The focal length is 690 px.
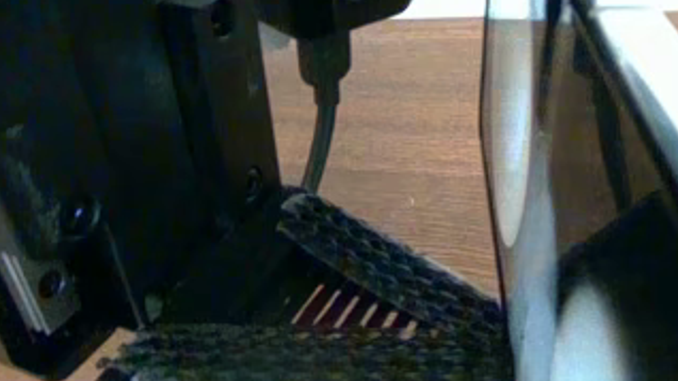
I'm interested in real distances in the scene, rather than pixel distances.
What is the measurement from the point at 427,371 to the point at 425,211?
27.8cm

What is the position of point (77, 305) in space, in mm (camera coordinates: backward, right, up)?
(-144, -52, -23)

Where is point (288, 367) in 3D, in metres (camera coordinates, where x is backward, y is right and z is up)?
(-0.127, -0.009, -0.032)

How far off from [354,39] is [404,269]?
0.411 m

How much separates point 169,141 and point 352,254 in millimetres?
44

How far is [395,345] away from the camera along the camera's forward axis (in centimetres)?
12.8

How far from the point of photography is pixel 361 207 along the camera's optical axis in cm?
41.8

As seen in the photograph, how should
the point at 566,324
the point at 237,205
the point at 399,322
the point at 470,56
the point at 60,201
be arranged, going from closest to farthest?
the point at 566,324, the point at 60,201, the point at 399,322, the point at 237,205, the point at 470,56

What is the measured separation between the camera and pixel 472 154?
413 mm

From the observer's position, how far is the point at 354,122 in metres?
0.469

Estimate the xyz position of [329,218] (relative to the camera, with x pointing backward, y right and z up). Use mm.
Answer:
(-160, -2, -6)

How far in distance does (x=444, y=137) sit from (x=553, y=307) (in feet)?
1.115

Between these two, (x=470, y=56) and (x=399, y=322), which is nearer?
(x=399, y=322)

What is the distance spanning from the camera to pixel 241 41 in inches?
5.83

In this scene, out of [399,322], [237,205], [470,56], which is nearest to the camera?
[399,322]

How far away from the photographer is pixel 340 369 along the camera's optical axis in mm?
125

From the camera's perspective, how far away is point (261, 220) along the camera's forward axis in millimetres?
162

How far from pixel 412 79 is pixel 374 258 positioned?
344mm

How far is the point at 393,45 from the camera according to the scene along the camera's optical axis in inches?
20.07

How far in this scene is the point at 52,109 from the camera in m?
0.112

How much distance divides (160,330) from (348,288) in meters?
0.038

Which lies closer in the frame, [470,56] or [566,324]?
[566,324]

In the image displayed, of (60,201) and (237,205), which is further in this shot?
(237,205)
